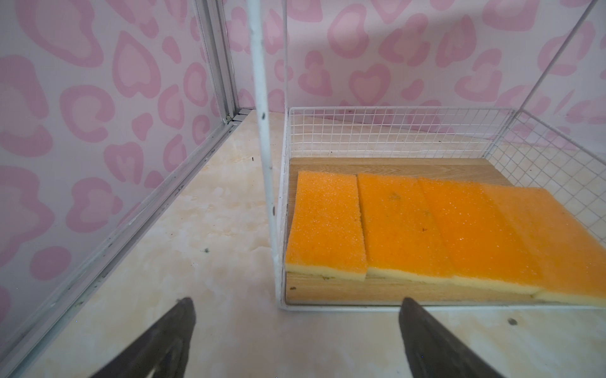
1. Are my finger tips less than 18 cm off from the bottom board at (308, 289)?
Yes
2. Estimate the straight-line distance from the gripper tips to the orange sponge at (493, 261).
19.0 cm
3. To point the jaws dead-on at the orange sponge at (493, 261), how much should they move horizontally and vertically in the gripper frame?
Right: 17.0 cm, down: 4.4 cm
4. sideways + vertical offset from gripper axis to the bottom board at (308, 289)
Right: 1.3 cm, down: 6.7 cm
